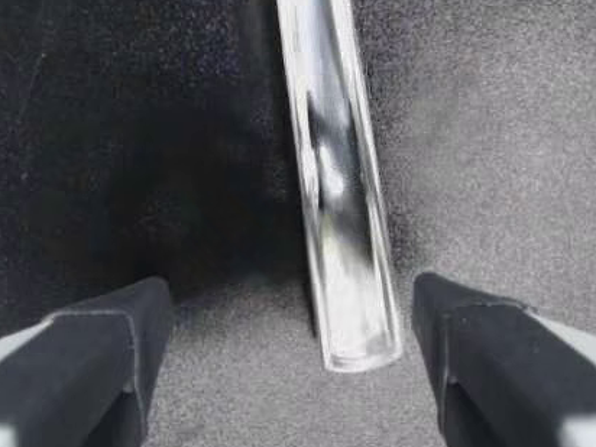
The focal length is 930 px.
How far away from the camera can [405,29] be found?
6.35 inches

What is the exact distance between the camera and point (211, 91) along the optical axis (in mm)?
160

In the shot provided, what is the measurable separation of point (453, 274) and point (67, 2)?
8.5cm

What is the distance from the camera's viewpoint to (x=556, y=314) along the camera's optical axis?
184mm

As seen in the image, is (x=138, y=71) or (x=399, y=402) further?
(x=399, y=402)

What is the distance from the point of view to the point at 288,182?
16.7 cm

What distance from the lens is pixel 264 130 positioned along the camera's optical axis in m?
0.163

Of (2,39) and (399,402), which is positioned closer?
(2,39)

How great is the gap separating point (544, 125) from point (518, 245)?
0.077 ft

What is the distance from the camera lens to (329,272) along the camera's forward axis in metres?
0.166

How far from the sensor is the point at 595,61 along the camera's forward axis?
0.168m

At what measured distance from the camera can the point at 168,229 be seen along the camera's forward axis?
16.6 centimetres

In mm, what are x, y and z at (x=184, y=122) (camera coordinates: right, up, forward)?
(-20, 18, 160)

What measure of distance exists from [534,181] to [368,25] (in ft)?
0.144

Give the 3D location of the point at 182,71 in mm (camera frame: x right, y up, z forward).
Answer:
(-20, 26, 158)

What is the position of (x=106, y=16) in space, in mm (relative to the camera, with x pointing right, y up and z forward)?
(-31, 34, 153)

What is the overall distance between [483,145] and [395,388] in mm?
51

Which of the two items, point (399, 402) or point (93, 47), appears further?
point (399, 402)

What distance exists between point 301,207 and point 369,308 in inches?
0.87

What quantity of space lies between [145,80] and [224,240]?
3.2 centimetres

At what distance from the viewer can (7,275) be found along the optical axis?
0.164 metres
